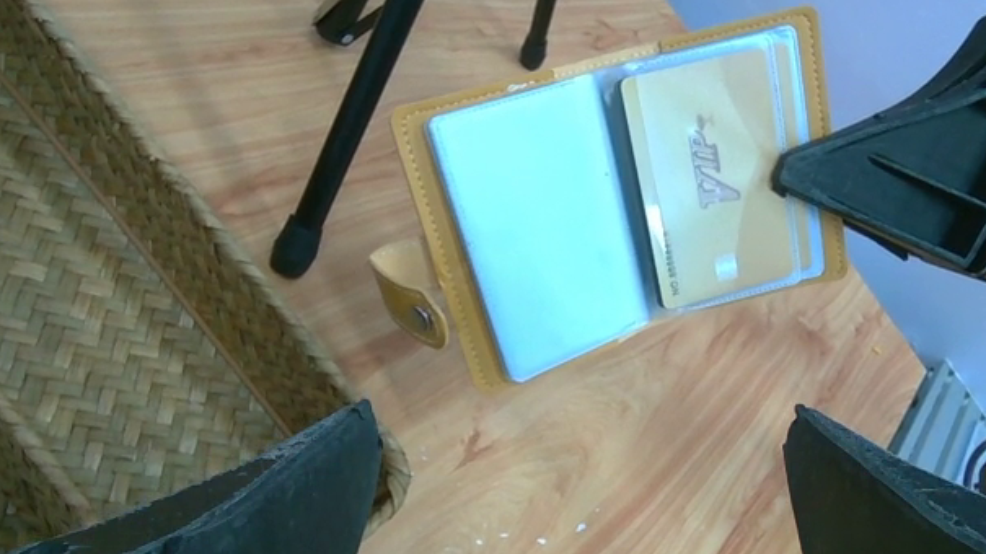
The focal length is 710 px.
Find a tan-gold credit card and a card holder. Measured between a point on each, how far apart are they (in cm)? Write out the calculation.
Tan-gold credit card: pixel (704, 116), depth ≈ 25.1 cm
Card holder: pixel (550, 178), depth ≈ 24.3 cm
Gap across the image ≈ 6.0 cm
Depth gap = 25.1 - 24.3 = 0.8 cm
Total distance = √(gap across the image² + depth gap²) = √(6.0² + 0.8²) = 6.1 cm
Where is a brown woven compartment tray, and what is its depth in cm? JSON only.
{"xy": [103, 349], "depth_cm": 26.2}
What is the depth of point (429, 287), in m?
0.247
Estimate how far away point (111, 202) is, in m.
0.284
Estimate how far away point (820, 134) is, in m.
0.263
